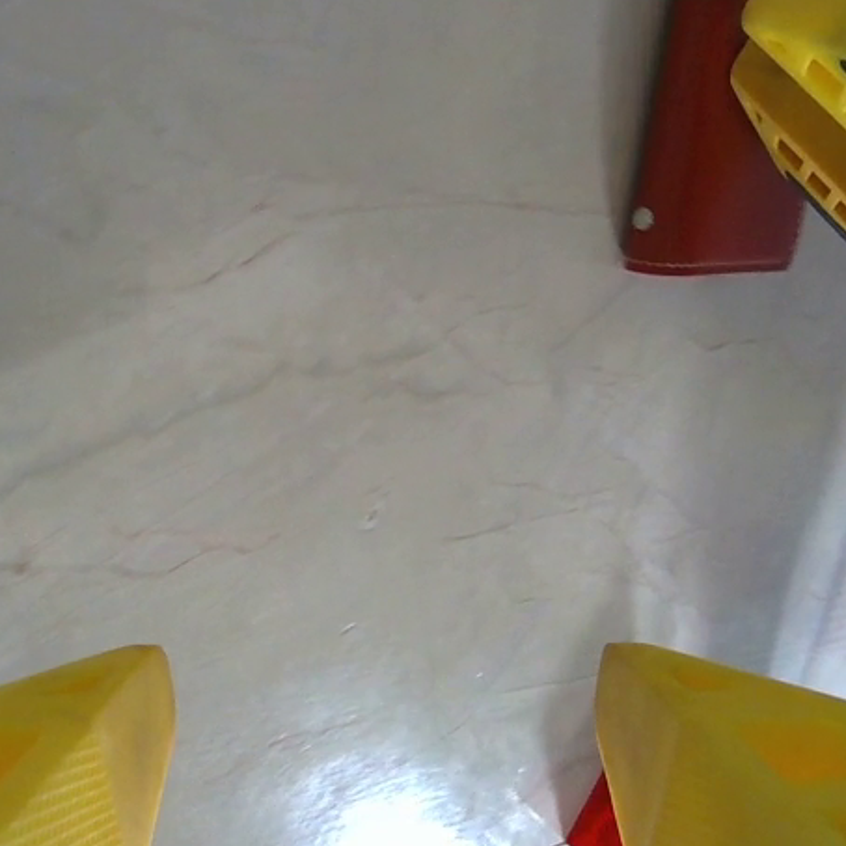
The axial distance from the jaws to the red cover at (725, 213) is 5.9 inches.
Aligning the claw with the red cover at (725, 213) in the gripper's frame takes 4.0 inches to the right and 1.2 inches up.
